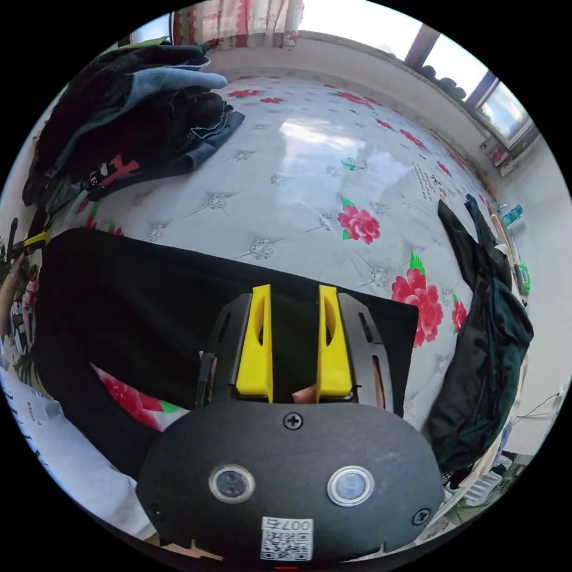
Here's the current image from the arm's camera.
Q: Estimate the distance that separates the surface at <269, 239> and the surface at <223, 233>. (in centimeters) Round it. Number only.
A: 8
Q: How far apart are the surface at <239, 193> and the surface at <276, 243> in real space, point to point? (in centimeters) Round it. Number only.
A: 14
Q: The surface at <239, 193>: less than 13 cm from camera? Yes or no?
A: No
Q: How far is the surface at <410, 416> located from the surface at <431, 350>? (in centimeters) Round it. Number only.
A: 15
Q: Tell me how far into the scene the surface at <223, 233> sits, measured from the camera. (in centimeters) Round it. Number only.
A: 27
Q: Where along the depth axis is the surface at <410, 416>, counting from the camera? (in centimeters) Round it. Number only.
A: 23
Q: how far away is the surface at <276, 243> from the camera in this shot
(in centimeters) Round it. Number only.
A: 27
